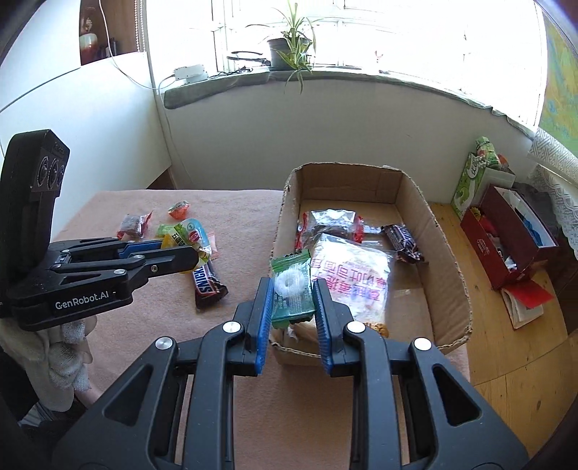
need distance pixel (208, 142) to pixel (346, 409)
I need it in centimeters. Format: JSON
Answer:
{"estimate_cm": 84.2}
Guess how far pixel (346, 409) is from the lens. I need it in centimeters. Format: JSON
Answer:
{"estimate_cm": 13.8}
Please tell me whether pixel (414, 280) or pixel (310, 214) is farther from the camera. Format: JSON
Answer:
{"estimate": "pixel (310, 214)"}
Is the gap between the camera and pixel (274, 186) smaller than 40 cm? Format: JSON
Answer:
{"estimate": false}
